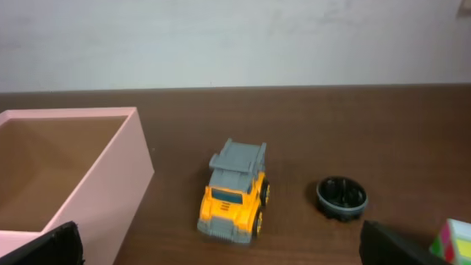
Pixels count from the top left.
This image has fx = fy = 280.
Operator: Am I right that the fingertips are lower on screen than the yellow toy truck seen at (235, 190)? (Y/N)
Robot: Y
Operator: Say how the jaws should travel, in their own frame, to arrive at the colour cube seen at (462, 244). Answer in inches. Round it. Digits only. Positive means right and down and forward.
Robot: +7, +3, +3
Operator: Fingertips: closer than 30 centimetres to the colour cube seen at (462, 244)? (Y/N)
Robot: Y
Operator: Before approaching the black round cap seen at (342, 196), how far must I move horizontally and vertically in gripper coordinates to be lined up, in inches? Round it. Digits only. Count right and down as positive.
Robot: +5, +4
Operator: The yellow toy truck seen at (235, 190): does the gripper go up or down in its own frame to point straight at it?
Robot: down
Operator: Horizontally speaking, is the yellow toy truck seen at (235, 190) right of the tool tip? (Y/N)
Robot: Y
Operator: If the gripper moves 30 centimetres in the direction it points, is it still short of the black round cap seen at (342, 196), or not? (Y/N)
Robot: N
